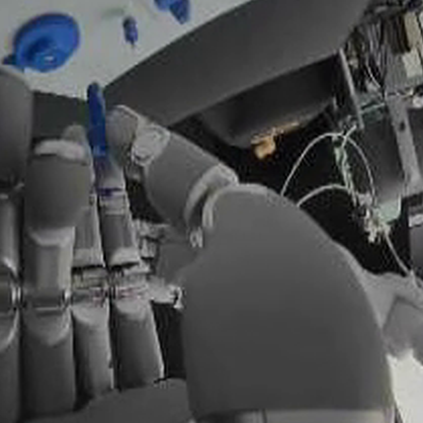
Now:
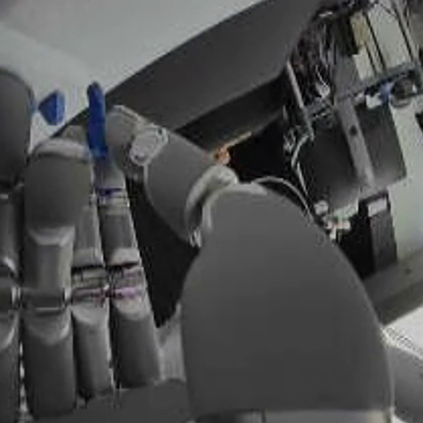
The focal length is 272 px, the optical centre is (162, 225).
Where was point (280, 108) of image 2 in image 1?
[330, 97]
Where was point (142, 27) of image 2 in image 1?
out of view
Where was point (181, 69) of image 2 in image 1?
[265, 18]
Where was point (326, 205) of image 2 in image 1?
[371, 197]
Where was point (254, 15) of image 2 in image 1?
out of view
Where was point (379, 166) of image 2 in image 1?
out of view
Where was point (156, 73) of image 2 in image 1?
[248, 15]
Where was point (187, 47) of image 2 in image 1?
out of view
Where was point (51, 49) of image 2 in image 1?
out of view
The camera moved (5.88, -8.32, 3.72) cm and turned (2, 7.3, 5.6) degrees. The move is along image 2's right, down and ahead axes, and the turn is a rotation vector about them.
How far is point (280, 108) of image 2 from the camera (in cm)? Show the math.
Same point in image 1: (330, 97)
Lens distortion: too large to triangulate
Estimated depth ≈ 133.9 cm
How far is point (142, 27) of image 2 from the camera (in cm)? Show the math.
Same point in image 1: out of view, so can't triangulate
Estimated depth ≈ 18.5 cm
